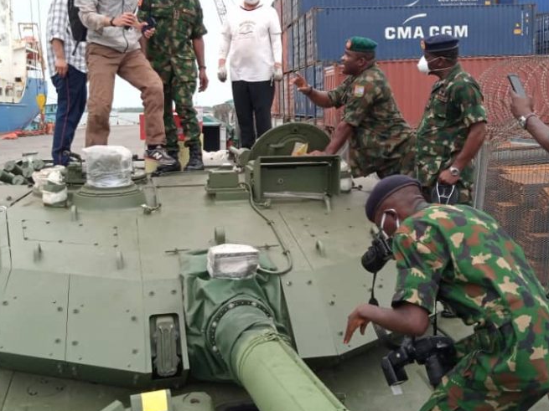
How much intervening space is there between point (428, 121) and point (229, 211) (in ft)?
6.21

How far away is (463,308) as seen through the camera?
3.32 metres

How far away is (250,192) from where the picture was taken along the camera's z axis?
5737 millimetres

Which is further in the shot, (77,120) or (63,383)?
(77,120)

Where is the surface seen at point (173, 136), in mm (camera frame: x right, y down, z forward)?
(-1063, -730, 7617)

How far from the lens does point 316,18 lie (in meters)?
22.7

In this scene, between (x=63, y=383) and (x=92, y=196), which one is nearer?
(x=63, y=383)

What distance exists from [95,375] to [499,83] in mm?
6984

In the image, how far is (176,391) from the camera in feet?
13.8

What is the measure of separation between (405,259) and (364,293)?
140 cm

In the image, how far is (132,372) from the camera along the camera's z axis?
3997mm

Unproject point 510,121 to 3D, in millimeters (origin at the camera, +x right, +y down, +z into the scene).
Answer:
(2911, -1036, 8925)

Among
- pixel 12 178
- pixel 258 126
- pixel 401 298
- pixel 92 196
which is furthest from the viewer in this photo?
pixel 258 126

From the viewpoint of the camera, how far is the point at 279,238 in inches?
196

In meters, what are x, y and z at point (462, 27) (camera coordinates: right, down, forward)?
(6.30, -5.99, 24.14)

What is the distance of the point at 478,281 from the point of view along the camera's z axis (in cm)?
321

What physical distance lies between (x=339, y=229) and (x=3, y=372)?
238cm

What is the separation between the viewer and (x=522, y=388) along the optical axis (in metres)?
3.19

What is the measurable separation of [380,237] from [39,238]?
240cm

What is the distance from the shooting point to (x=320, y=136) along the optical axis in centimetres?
645

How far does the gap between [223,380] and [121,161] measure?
1978mm

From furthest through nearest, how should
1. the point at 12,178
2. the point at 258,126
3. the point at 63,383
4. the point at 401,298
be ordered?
1. the point at 258,126
2. the point at 12,178
3. the point at 63,383
4. the point at 401,298

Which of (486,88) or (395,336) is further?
(486,88)
